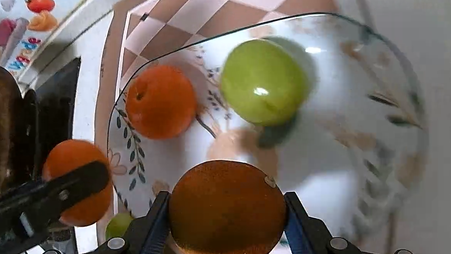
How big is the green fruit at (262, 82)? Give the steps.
True span ~ 4.8 cm
Edges: (235, 110), (290, 55)
Span in pixels = sqrt((290 - 235)**2 + (110 - 55)**2) = 78 px
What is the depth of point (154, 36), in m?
0.258
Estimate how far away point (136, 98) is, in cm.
17.7
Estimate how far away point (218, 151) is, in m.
0.194
